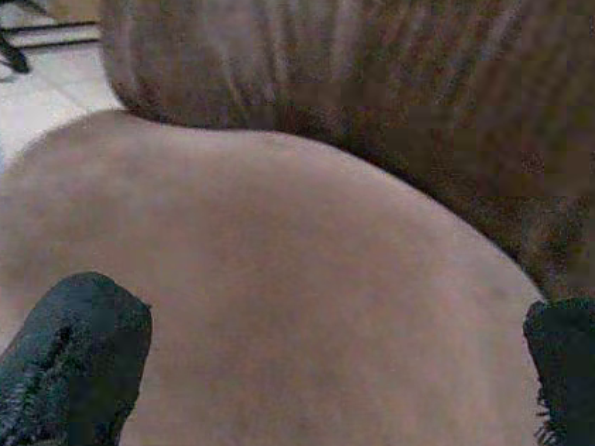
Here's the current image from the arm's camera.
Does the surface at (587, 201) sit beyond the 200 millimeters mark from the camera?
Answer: yes
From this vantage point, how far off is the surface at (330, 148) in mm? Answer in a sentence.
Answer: The camera is 746 millimeters from the surface at (330, 148).
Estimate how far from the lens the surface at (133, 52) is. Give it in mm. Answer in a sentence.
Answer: I'd say 679 millimeters.
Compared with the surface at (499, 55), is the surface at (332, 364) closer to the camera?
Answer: yes
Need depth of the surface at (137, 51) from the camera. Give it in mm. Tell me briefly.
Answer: 677 millimeters, roughly.
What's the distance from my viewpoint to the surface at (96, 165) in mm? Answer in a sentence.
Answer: It's 593 millimeters away.
